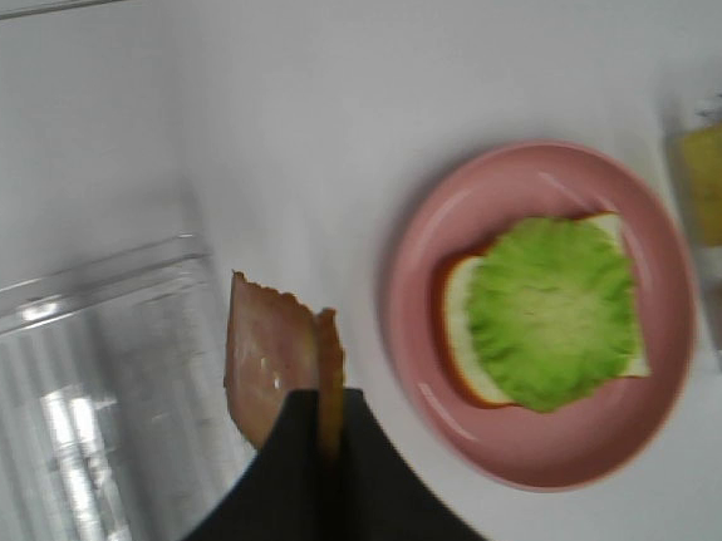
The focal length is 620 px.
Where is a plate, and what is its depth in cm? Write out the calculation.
Pixel: (566, 448)
Endpoints: (429, 197), (659, 427)
Span in the image = sqrt((659 - 429)^2 + (427 - 197)^2) = 325 px
True span: about 20.1 cm
Depth = focal length * true span / span in the image = 620 * 20.1 / 325 = 38.3 cm
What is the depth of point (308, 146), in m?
0.368
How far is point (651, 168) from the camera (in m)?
0.433
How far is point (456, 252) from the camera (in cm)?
38.0
